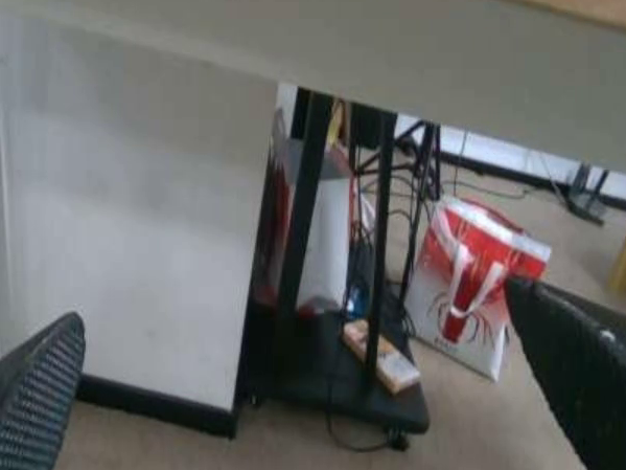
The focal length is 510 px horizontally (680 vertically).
(1) Tell me whether the surface at <519, 375> is closer to the camera than the surface at <22, 438>.
Solution: no
(2) Does the surface at <508, 445> lie beyond 0.9 metres of the camera?
Solution: yes
(3) What depth would a depth sensor at the camera report for the surface at <424, 273>? Report lengths in metres.
Solution: 1.44 metres
(4) In the actual world, the surface at <519, 375> is how far from the surface at <22, 438>? Report lengths in metres.
Solution: 1.57 metres
(5) please estimate depth for the surface at <294, 407>
Report lengths in metres.
Solution: 1.13 metres
(6) What is the distance between the camera and the surface at <157, 138>? Report lengths in metres.
Solution: 0.82 metres
(7) Based on this photo, what's the distance between the surface at <157, 138> and the surface at <424, 273>? Report lengths in metres.
Solution: 0.85 metres
(8) How far is the surface at <460, 227> from me, looking through this camera? Report lengths in metres.
Solution: 1.40 metres
